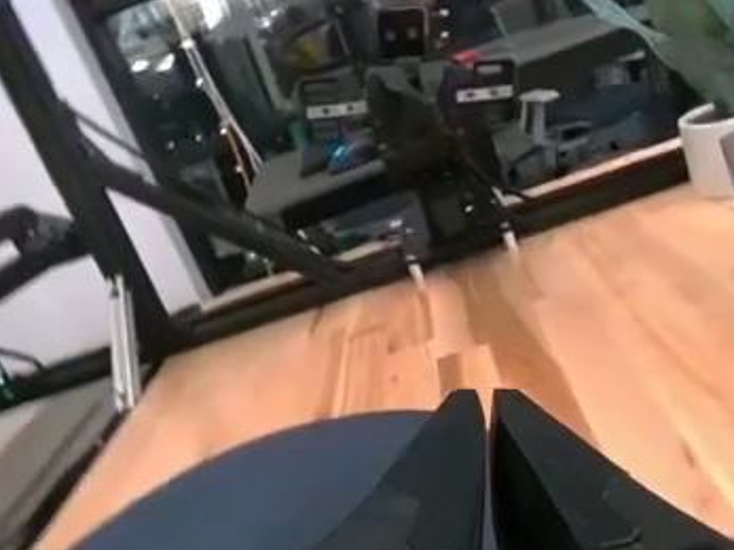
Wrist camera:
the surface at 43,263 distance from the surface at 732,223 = 90 cm
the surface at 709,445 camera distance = 34 cm
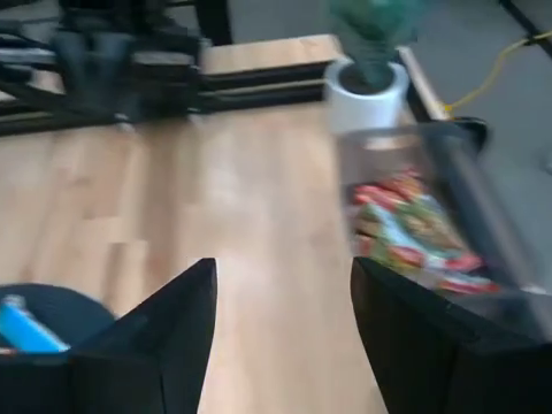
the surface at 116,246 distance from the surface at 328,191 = 27 cm
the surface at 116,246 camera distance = 43 cm
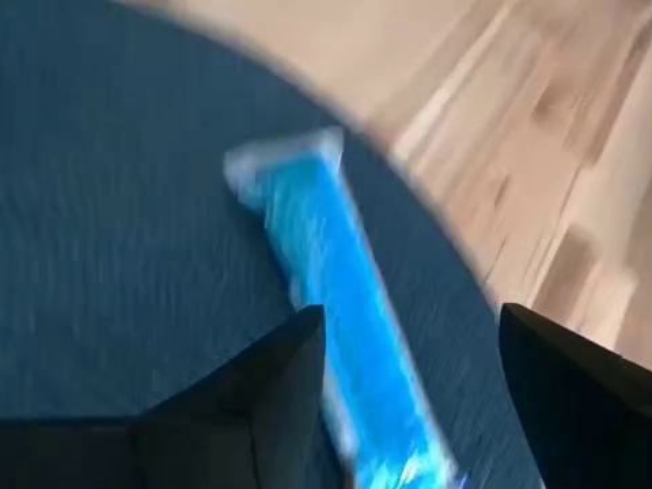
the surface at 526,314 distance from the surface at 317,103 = 12 cm
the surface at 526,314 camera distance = 9 cm
